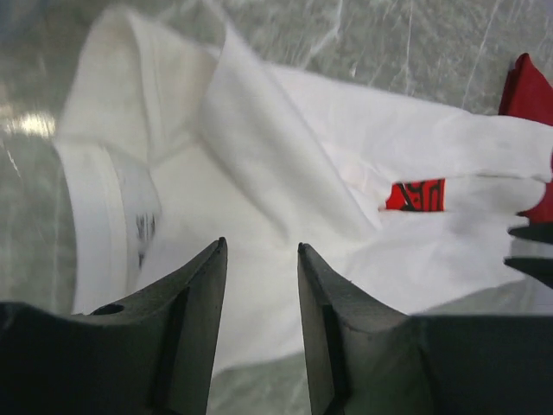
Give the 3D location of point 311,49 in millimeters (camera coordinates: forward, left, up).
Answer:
(304, -33, 145)

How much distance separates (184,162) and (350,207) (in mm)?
142

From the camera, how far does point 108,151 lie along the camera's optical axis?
21.8cm

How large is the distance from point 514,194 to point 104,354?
603 millimetres

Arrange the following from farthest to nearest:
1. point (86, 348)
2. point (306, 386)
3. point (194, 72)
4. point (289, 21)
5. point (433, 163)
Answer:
point (433, 163)
point (306, 386)
point (289, 21)
point (194, 72)
point (86, 348)

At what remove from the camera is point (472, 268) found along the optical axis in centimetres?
50.3

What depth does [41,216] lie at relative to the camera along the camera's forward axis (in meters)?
0.201

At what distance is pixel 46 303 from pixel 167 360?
18.2 centimetres

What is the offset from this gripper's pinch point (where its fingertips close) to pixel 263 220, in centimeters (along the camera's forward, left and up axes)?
(14.0, 0.4, 0.9)

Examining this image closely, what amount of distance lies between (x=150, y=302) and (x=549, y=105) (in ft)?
2.279

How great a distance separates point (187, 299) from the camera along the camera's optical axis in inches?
3.33

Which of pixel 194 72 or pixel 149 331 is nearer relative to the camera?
pixel 149 331

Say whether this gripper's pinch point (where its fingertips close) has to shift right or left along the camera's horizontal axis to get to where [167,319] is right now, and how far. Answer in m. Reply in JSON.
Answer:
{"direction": "left", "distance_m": 0.017}

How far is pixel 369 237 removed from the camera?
0.328 m

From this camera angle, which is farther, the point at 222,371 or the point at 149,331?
the point at 222,371

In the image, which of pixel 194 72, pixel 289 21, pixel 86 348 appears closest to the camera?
pixel 86 348

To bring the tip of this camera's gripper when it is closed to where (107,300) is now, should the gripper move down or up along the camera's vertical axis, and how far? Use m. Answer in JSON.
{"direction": "down", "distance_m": 0.043}

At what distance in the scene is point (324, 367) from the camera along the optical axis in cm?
7.0

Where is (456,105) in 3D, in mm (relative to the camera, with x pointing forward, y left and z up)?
(448, -242, 140)

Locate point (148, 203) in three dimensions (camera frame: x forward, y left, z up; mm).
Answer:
(235, 88, 4)

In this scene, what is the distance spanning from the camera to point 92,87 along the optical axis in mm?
210

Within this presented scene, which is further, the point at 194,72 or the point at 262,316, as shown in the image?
the point at 262,316

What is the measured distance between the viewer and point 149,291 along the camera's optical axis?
88 millimetres

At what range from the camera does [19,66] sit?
0.189 metres

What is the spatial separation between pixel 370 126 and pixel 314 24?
0.113 metres

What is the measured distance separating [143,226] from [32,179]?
0.070m

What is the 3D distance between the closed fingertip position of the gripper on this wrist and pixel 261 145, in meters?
0.114
